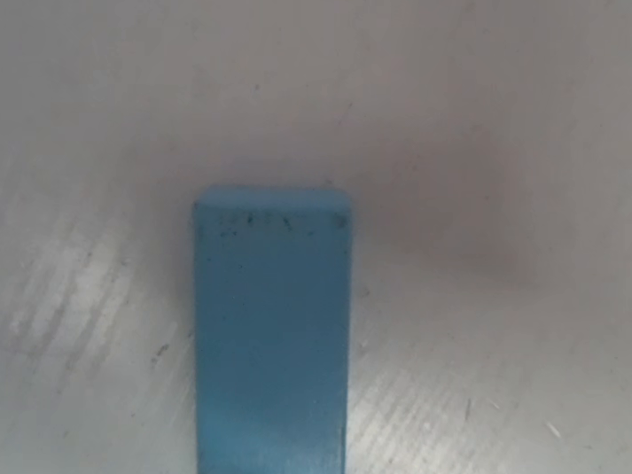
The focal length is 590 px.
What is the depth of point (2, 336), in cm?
11.9
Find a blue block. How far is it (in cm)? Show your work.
Pixel: (273, 237)
Endpoints: (198, 416), (346, 416)
Apparent size = 346 - 198 = 148 px
Real size ~ 2.9 cm
Distance from the camera = focal length * real size / apparent size = 590 * 2.9 / 148 = 11.6 cm
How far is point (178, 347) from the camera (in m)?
0.125
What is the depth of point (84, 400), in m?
0.124
